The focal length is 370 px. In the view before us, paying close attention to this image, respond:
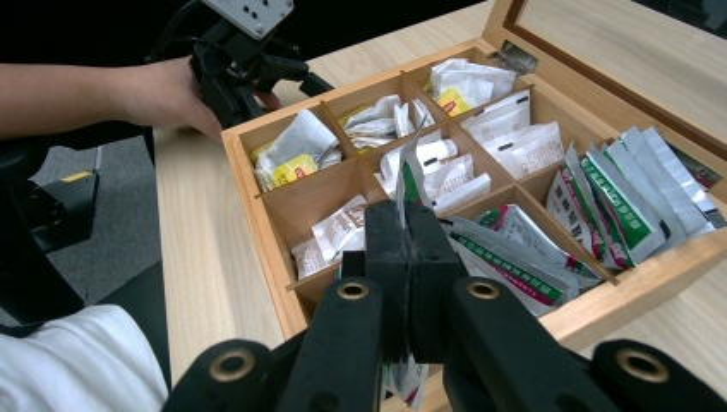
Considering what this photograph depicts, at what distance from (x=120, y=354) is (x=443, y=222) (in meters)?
0.282

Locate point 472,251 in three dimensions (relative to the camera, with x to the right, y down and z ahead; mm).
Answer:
(55, 23, 187)

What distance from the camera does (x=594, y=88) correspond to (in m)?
0.243

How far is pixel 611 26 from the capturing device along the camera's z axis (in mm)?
439

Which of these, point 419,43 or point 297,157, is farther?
point 419,43

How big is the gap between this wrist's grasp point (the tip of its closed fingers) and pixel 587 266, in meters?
0.118

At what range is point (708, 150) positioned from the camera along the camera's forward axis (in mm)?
197

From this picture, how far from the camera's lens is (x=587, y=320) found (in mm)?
163

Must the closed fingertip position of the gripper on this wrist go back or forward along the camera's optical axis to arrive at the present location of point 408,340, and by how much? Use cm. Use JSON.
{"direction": "back", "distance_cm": 2.9}

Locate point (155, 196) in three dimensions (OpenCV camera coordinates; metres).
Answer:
(-0.669, -0.029, 1.196)

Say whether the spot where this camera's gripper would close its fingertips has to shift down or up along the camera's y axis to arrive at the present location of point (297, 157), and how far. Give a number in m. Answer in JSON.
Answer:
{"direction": "up", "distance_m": 0.041}

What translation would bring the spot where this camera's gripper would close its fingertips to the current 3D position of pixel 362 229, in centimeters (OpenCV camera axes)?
(-0.9, 0.7, 11.0)

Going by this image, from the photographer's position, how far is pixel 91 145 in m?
1.056

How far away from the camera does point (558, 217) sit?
220mm

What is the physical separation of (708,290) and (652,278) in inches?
4.42

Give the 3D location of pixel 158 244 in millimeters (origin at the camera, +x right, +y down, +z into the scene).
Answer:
(-591, 113, 1074)

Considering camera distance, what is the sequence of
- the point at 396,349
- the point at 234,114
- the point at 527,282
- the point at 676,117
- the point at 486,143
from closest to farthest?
the point at 396,349 < the point at 527,282 < the point at 676,117 < the point at 486,143 < the point at 234,114

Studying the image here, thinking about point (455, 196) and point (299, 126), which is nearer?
point (455, 196)

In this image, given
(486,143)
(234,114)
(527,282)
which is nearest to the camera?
(527,282)

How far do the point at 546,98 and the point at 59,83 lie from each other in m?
0.401

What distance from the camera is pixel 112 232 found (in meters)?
1.121

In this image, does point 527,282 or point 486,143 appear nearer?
point 527,282

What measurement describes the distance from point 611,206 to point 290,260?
0.191 meters

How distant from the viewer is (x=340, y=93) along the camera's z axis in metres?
0.291

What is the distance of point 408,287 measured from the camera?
0.265ft

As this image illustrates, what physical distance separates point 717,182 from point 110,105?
443mm
